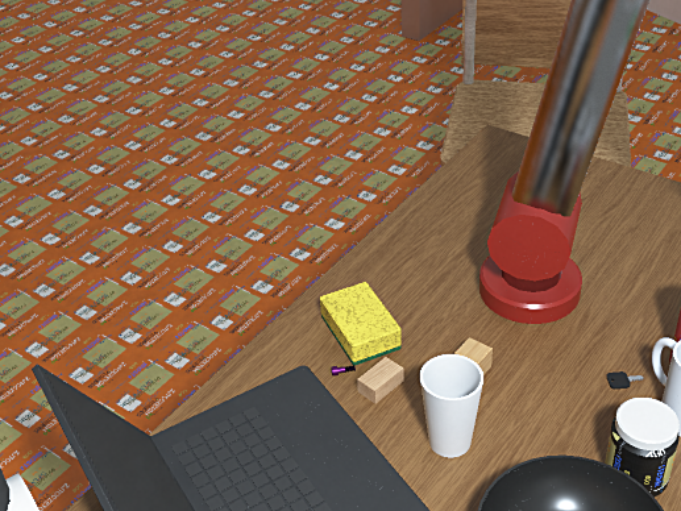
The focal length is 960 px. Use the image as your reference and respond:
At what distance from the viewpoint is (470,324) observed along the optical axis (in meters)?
1.287

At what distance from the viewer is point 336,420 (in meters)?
1.151

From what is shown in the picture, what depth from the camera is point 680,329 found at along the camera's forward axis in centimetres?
116.2

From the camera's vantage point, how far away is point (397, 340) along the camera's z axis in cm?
124.3

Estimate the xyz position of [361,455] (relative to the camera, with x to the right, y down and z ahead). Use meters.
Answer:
(0.024, 0.231, 1.108)

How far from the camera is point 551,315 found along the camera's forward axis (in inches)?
49.99

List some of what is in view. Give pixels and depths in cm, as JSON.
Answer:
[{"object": "cup", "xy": [451, 412], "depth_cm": 105.4}, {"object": "laptop", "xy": [254, 507], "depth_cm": 105.7}, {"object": "jar", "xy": [644, 441], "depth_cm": 99.6}]

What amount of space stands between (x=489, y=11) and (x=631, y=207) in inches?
42.35

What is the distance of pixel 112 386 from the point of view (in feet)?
7.761

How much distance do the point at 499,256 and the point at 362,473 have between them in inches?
13.41

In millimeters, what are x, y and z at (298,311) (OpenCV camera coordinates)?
(-58, 78, 1326)

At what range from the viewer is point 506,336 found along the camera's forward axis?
4.153ft

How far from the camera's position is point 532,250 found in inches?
47.84

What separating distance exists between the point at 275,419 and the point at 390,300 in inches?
10.49
